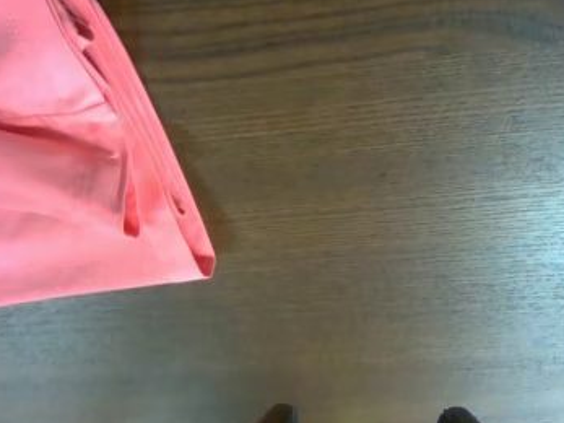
Question: What's the camera depth reading for the point at (62, 288), in cm?
Answer: The depth is 31.4 centimeters.

Question: what depth is the point at (164, 33) at
Use cm.
Answer: It's roughly 23.3 centimeters from the lens.

Question: How far is the point at (298, 114) from the point at (262, 56), in cm?
Answer: They're about 2.9 centimeters apart.

Question: Which of the point at (262, 56) and the point at (446, 316) is at the greater distance from the camera?
Answer: It's the point at (446, 316).

Question: More than 57 centimeters between the camera and the point at (342, 256)?
Answer: No

Question: Is the distance from the camera to the point at (298, 114) greater than the distance to the point at (242, 340)?
Answer: No

